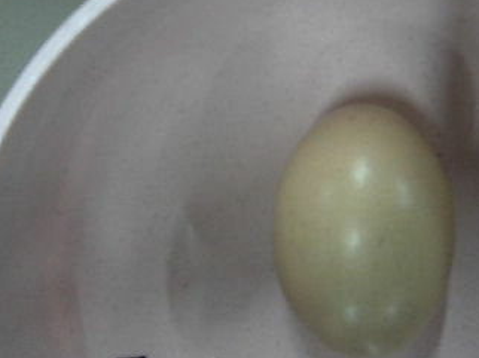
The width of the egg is four centimetres.
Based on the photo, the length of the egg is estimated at six centimetres.
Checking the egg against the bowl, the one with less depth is the bowl.
